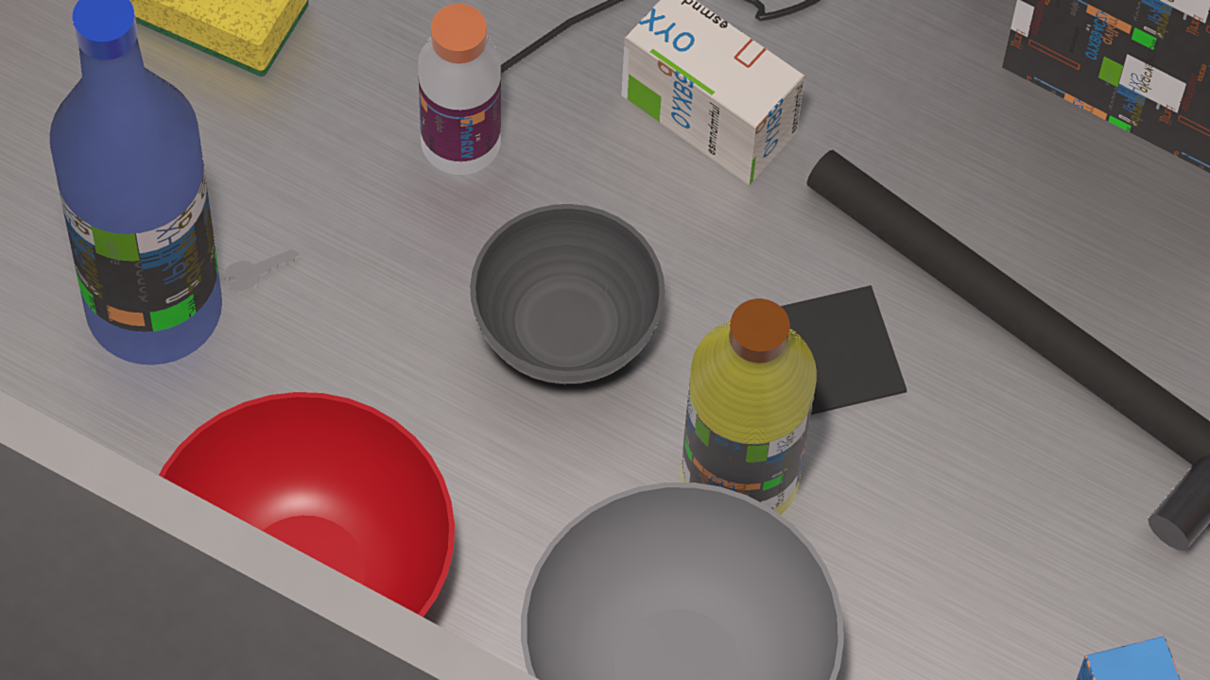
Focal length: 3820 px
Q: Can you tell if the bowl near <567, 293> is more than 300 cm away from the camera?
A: No
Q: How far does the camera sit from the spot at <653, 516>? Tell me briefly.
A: Around 202 cm.
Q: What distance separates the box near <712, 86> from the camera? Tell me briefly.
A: Looks like 211 cm.
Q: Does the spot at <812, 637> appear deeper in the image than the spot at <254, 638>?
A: Yes
